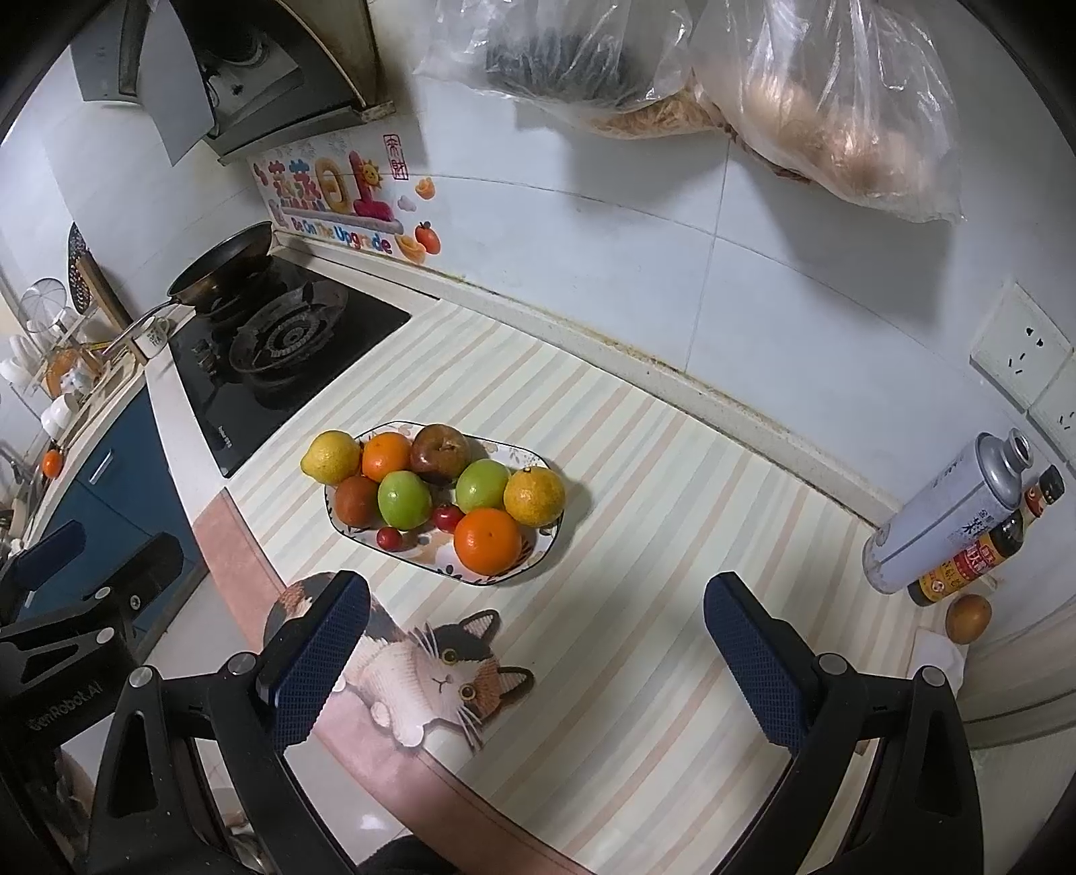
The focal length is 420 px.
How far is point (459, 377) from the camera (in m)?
0.557
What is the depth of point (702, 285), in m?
0.366
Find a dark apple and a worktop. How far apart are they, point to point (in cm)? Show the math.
Dark apple: at (441, 453), depth ≈ 41.3 cm
Worktop: at (673, 539), depth ≈ 40.7 cm
Difference in the image plane ≈ 25.3 cm
Depth difference = 41.3 - 40.7 = 0.6 cm
Straight-line distance = sqrt(difference in the image plane^2 + depth difference^2) = sqrt(25.3^2 + 0.6^2) = 25.3 cm
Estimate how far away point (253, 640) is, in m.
0.366
